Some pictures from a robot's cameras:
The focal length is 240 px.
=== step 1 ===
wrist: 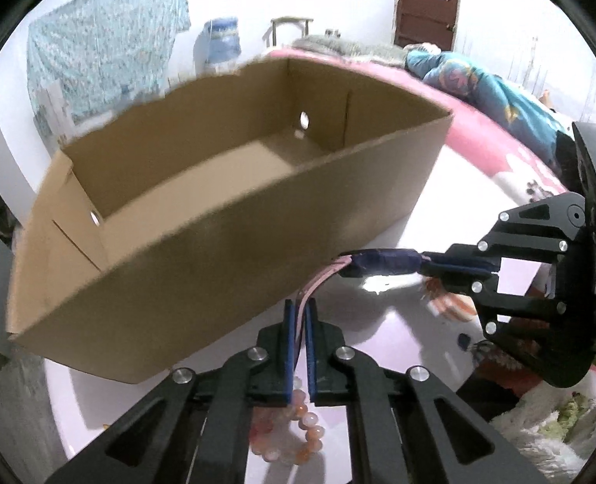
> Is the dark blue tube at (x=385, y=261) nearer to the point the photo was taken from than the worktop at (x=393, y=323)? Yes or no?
Yes
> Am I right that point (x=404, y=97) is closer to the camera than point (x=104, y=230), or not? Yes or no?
Yes
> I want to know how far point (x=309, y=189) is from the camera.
About 98mm
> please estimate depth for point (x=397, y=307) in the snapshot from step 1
About 165mm
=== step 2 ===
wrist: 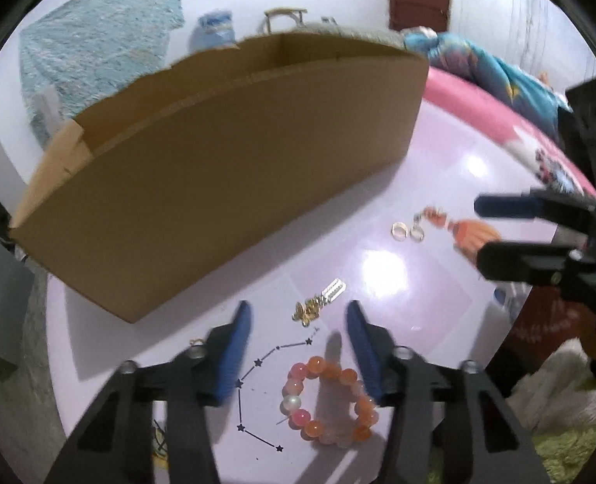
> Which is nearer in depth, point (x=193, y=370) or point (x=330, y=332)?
Point (x=193, y=370)
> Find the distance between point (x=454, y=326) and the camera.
About 122mm
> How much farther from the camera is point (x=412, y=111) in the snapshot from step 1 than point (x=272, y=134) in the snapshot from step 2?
45mm
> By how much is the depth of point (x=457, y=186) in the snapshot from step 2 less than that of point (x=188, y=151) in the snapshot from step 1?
61mm
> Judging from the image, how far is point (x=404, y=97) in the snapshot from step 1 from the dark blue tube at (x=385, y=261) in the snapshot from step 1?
About 138mm
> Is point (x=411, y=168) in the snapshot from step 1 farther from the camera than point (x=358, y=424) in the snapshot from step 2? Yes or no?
Yes
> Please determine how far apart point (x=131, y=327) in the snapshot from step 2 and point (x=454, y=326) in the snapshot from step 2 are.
About 226mm
